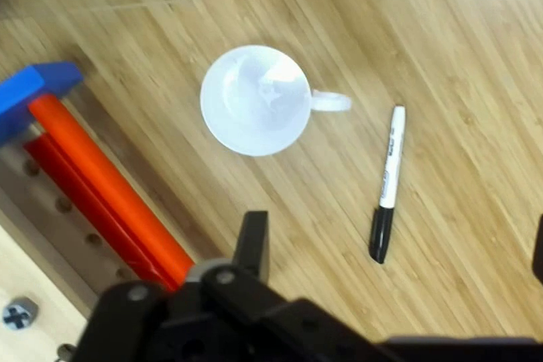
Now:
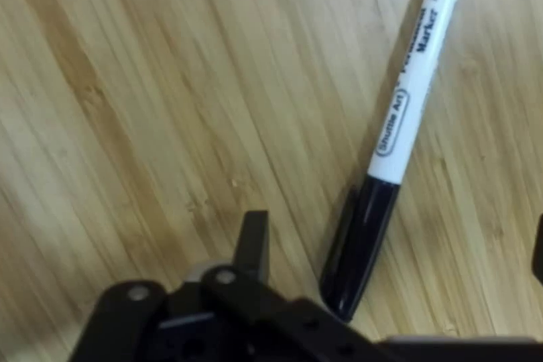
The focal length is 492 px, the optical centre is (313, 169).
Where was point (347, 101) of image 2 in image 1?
[367, 177]
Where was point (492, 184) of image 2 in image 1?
[444, 198]
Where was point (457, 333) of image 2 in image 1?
[441, 265]
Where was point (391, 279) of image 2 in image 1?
[402, 244]
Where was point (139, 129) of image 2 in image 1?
[290, 201]
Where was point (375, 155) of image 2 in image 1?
[381, 196]
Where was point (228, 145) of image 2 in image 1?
[323, 201]
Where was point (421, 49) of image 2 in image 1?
[390, 154]
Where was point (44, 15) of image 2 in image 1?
[256, 171]
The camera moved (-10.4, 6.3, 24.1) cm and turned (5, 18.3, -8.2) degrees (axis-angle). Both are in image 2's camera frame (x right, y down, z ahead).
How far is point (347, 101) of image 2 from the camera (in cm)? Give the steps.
Match in image 1: (367, 177)
Lens distortion: small
With the camera's turn undone = (367, 177) rotated by (-5, -18.3, 8.2) degrees = (203, 217)
Parallax in x = 203 − 347 = -144 px
Pixels from centre = 203 − 313 = -110 px
Depth = (focal length × move right − pixels from centre × move ahead) / parallax = (492 × (-10.4) − (-110) × 24.1) / (-144) = (-5116.8 − (-2651)) / (-144) = -2465.8 / (-144) = 17.1 cm
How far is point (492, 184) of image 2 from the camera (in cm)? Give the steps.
Match in image 1: (444, 198)
Lens distortion: small
With the camera's turn undone = (444, 198) rotated by (-5, -18.3, 8.2) degrees = (276, 247)
Parallax in x = 276 − 492 = -216 px
Pixels from centre = 276 − 313 = -37 px
Depth = (focal length × move right − pixels from centre × move ahead) / parallax = (492 × (-10.4) − (-37) × 24.1) / (-216) = (-5116.8 − (-891.7)) / (-216) = -4225.1 / (-216) = 19.6 cm
